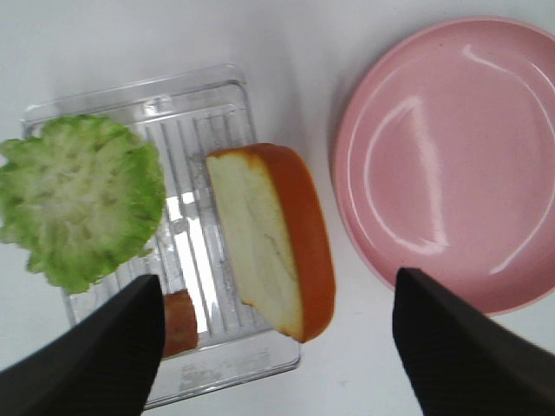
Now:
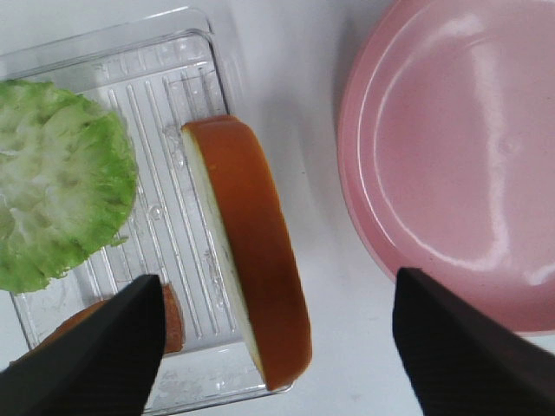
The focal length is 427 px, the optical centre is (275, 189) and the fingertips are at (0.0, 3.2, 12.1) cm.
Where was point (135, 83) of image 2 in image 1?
[168, 120]
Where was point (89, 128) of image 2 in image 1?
[131, 156]
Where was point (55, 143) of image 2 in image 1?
[102, 167]
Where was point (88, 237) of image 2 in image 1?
[119, 249]
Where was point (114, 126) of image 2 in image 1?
[150, 155]
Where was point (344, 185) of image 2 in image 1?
[339, 200]
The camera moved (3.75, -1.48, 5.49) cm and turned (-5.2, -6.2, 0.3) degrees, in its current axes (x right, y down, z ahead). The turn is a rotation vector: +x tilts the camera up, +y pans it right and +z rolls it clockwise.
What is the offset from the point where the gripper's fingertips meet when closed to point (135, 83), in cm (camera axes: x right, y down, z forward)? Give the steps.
Same point in image 1: (168, 120)
Lens distortion: small
With the camera's turn undone = (168, 120) rotated by (5.2, 6.2, -0.3) degrees = (214, 82)
Parallax in x = 214 - 135 = 79 px
Pixels from centre = 214 - 275 = -61 px
Depth = (focal length * move right - pixels from centre * move ahead) / parallax = (427 * 3.75 - (-61) * 5.49) / 79 = (1601.25 - (-334.89)) / 79 = 1936.14 / 79 = 24.5 cm
Right of the camera = (x - centre x) * depth / focal length = (135 - 275) * 24.5 / 427 = -8.0 cm
Down from the camera = (y - centre y) * depth / focal length = (83 - 189) * 24.5 / 427 = -6.1 cm
Offset = (right, down, depth) - fingertips = (-8.0, -6.1, 24.5) - (0.0, 3.2, 12.1) = (-8.0, -9.3, 12.4) cm
Would the fingertips close on that exact spot? no
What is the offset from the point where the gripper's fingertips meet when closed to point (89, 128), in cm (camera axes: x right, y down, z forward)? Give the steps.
Same point in image 1: (131, 156)
Lens distortion: small
With the camera's turn undone = (131, 156) rotated by (5.2, 6.2, -0.3) degrees = (179, 119)
Parallax in x = 179 - 89 = 90 px
Pixels from centre = 179 - 275 = -96 px
Depth = (focal length * move right - pixels from centre * move ahead) / parallax = (427 * 3.75 - (-96) * 5.49) / 90 = (1601.25 - (-527.04)) / 90 = 2128.29 / 90 = 23.6 cm
Right of the camera = (x - centre x) * depth / focal length = (89 - 275) * 23.6 / 427 = -10.3 cm
Down from the camera = (y - centre y) * depth / focal length = (128 - 189) * 23.6 / 427 = -3.4 cm
Offset = (right, down, depth) - fingertips = (-10.3, -3.4, 23.6) - (0.0, 3.2, 12.1) = (-10.3, -6.6, 11.5) cm
Would the fingertips close on that exact spot? no
